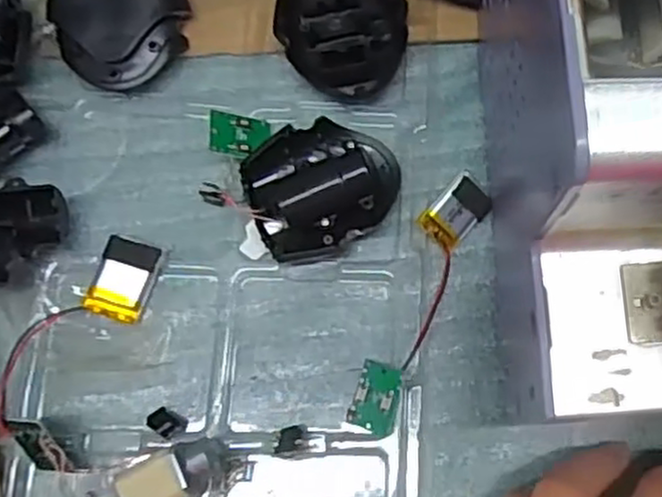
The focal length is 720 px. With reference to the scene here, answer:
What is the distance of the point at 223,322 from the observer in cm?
30.0

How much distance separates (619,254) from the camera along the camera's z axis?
0.21 m

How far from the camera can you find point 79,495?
28.6cm

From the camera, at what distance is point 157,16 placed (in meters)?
0.32

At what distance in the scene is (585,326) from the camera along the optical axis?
0.691ft

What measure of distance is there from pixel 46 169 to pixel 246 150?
8.2 centimetres

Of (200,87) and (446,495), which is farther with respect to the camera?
(200,87)

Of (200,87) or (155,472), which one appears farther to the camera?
(200,87)

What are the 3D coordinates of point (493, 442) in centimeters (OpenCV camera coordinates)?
(6.6, 7.8, 28.1)

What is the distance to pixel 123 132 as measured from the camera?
325 millimetres

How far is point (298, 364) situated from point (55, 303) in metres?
0.09

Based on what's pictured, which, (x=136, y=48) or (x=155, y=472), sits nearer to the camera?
(x=155, y=472)

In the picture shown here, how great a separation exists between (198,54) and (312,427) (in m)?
0.17

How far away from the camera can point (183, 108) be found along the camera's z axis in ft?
1.07

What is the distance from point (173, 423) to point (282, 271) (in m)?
0.07

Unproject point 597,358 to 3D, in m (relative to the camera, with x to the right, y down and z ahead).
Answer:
(0.082, 0.034, 0.208)

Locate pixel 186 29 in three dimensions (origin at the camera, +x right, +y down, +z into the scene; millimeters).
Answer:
(-59, -94, 328)

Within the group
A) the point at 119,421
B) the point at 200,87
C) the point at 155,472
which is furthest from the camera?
the point at 200,87

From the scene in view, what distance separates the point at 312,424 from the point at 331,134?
0.382 feet

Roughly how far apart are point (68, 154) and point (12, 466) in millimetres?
122

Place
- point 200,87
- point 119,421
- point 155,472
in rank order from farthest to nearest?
point 200,87 > point 119,421 > point 155,472

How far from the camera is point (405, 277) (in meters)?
0.29

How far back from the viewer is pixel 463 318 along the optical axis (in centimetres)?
29.4
